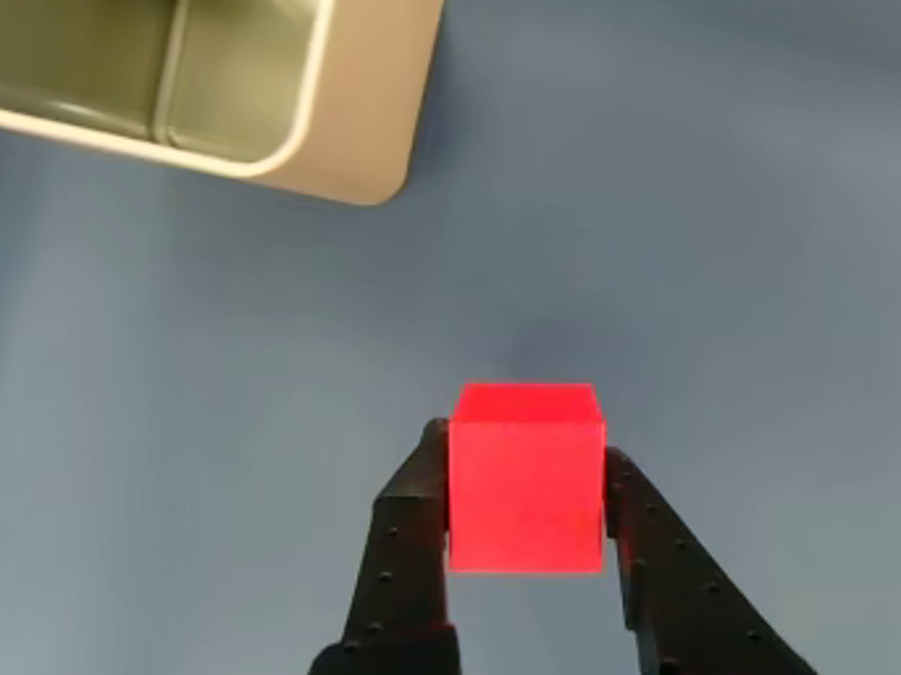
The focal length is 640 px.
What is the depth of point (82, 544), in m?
0.195
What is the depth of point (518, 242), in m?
0.190
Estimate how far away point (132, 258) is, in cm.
18.9
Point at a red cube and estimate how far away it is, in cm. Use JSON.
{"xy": [516, 505], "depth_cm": 13.6}
